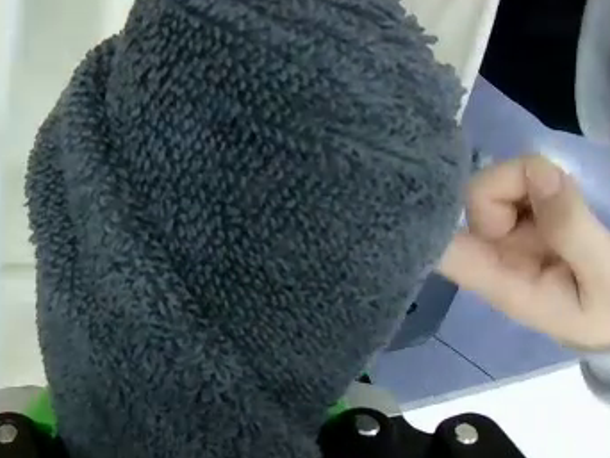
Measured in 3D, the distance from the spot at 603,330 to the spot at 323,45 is 0.26m.
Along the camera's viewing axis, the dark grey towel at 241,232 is 0.09m out.
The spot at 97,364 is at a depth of 0.10m.
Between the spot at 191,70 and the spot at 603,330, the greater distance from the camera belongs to the spot at 603,330.
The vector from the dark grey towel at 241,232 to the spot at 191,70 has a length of 0.02m.
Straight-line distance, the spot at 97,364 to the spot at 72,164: 0.03m.
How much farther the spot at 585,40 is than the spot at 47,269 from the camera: 0.43m.
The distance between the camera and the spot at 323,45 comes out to 0.08m.
